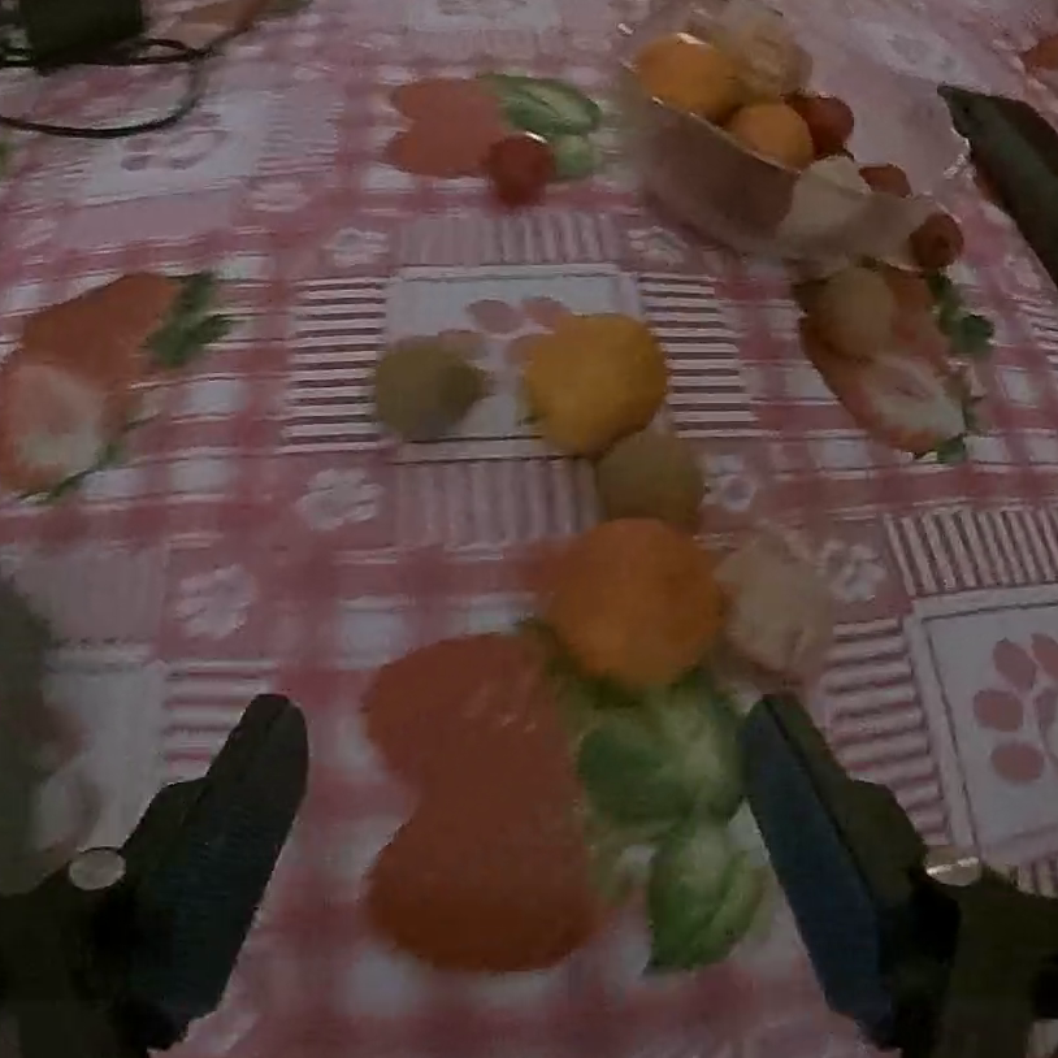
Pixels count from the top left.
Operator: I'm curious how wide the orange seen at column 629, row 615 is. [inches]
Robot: 1.4
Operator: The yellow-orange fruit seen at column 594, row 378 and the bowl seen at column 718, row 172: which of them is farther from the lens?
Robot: bowl
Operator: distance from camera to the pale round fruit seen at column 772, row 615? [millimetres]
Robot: 183
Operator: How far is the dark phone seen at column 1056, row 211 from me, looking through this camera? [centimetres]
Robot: 27.6
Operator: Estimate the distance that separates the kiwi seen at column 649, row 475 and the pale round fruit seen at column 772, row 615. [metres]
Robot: 0.046
